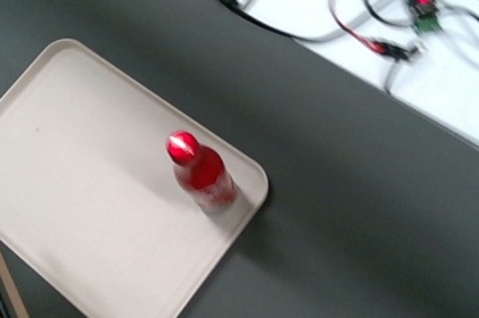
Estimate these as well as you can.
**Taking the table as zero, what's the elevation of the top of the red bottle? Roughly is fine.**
about 18 cm

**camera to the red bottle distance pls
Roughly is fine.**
about 51 cm

